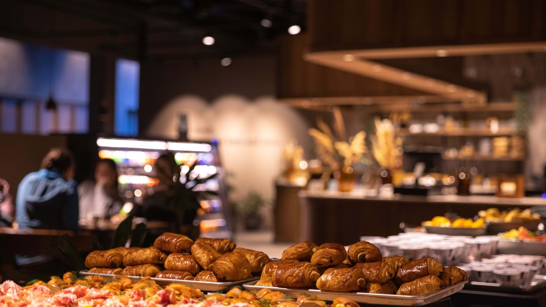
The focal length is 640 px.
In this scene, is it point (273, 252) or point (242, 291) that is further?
point (273, 252)

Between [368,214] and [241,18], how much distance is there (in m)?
6.25

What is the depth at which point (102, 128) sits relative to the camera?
505 inches

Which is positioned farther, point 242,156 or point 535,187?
point 242,156

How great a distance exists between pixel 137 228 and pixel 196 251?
92 cm

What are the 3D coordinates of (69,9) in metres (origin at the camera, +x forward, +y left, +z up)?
(11.20, 3.54, 2.50)

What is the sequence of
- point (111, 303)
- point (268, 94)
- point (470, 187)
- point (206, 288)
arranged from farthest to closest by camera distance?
point (268, 94), point (470, 187), point (206, 288), point (111, 303)

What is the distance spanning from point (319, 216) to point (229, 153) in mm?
7018

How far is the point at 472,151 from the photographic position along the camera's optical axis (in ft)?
37.9

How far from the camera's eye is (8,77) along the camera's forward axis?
12.0 meters

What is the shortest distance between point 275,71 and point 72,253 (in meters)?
11.2

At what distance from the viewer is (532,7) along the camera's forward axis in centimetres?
484

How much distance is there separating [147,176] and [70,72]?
21.1ft

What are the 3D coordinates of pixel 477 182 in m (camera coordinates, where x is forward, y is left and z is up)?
(10.95, -3.47, -0.49)

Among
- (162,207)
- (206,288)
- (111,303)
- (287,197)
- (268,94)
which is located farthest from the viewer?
(268,94)

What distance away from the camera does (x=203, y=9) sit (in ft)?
34.0

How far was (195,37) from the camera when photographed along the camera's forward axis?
1322 cm

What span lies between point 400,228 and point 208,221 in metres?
3.37

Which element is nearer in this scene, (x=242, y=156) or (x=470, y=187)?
(x=470, y=187)

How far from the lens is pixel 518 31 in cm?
483

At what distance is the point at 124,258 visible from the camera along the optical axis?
2385 millimetres

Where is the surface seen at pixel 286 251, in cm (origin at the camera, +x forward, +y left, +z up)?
(222, -5, -34)

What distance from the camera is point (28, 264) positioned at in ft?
19.3
